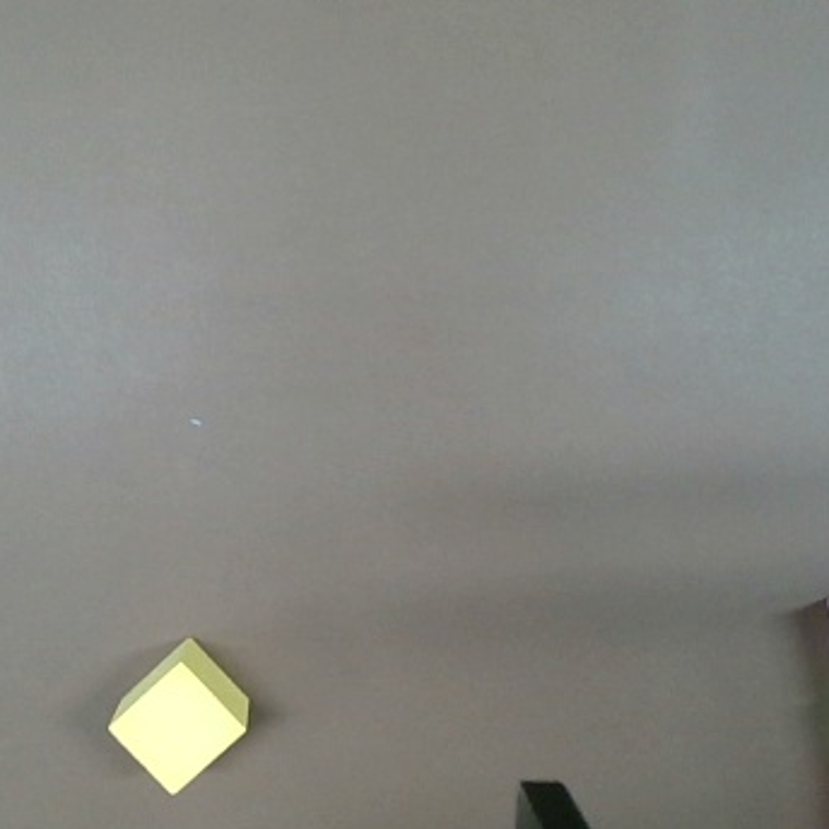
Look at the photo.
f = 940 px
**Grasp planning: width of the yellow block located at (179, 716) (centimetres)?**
7.8 centimetres

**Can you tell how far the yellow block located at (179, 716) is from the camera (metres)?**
0.579 metres

